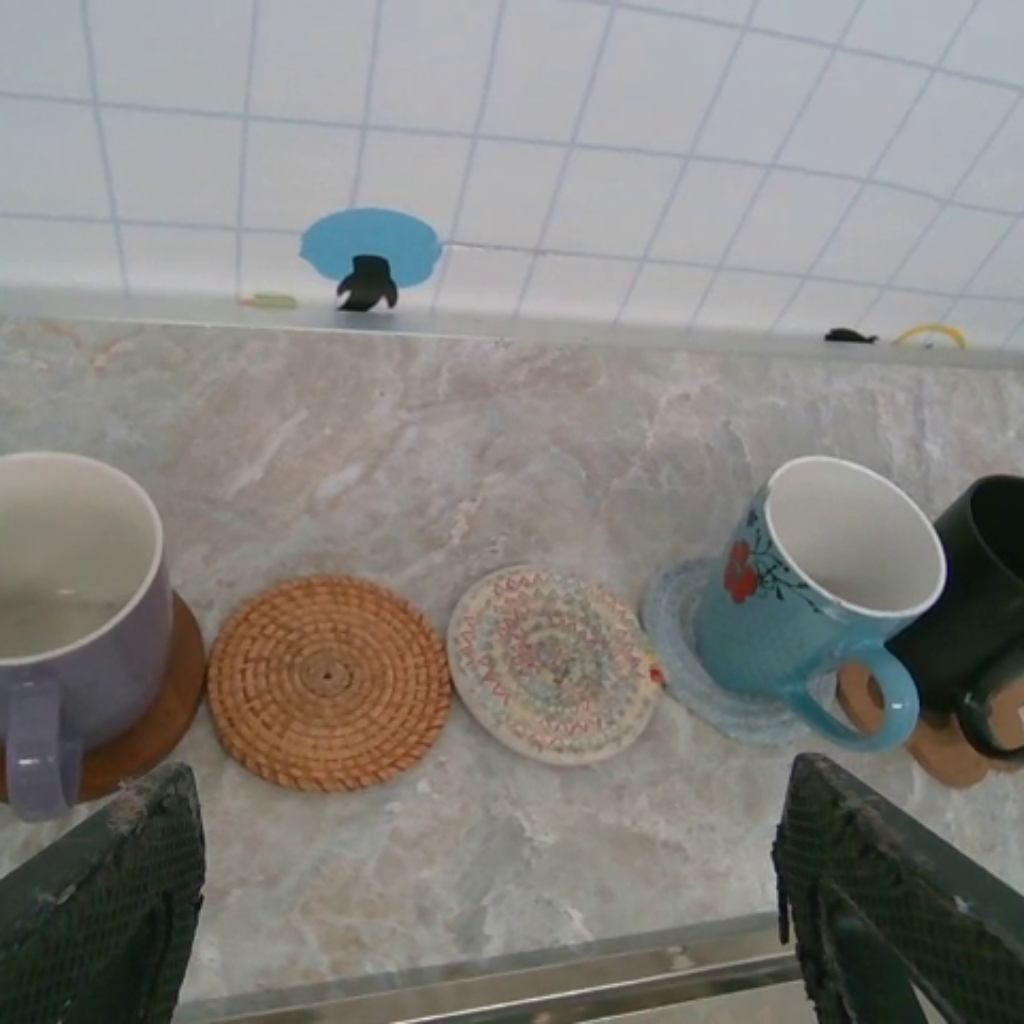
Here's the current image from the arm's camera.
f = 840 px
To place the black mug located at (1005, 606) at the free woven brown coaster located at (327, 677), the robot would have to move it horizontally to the left in the image.
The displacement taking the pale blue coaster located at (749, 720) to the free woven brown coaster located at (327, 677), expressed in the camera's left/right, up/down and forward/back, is 0.198 metres to the left, 0.026 metres up and 0.029 metres back.
